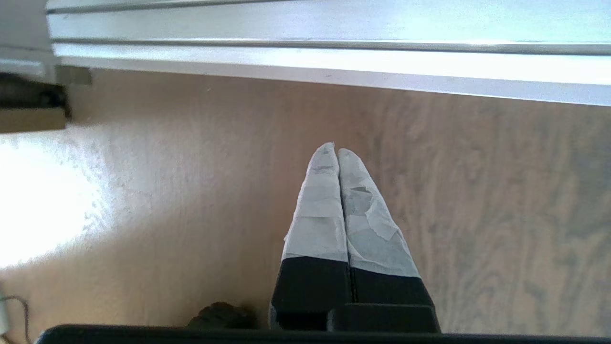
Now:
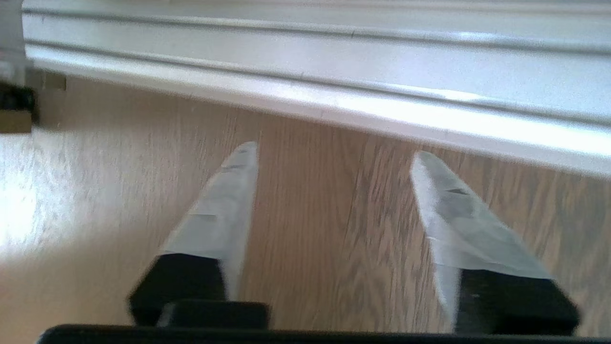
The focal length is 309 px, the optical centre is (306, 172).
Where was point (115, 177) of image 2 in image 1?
[143, 162]
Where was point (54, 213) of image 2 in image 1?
[93, 201]
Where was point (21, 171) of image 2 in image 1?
[60, 164]
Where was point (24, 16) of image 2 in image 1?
[49, 16]
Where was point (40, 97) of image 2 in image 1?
[70, 93]
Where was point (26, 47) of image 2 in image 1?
[54, 45]
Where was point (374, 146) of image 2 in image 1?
[384, 106]
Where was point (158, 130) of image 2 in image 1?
[178, 113]
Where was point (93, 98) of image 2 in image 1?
[116, 89]
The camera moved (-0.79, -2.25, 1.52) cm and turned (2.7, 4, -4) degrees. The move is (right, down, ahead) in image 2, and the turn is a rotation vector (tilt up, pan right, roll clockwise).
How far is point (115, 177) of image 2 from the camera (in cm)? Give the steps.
Match in image 1: (143, 162)
Lens distortion: small
Without the rotation = (143, 162) rotated by (-2.7, -4, 4) degrees = (115, 164)
Disparity in y = 164 - 177 = -13 px
Pixels from centre = 164 - 172 = -8 px
Depth = (focal length × move down - pixels from centre × move ahead) / disparity = (309 × (-2.25) - (-8) × 1.52) / (-13) = (-695.25 - (-12.16)) / (-13) = -683.09 / (-13) = 52.5 cm
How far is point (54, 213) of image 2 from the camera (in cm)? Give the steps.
Match in image 1: (93, 201)
Lens distortion: small
Without the rotation = (93, 201) rotated by (-2.7, -4, 4) degrees = (56, 201)
Disparity in y = 201 - 213 = -12 px
Pixels from centre = 201 - 172 = 29 px
Depth = (focal length × move down - pixels from centre × move ahead) / disparity = (309 × (-2.25) - 29 × 1.52) / (-12) = (-695.25 - 44.08) / (-12) = -739.33 / (-12) = 61.6 cm
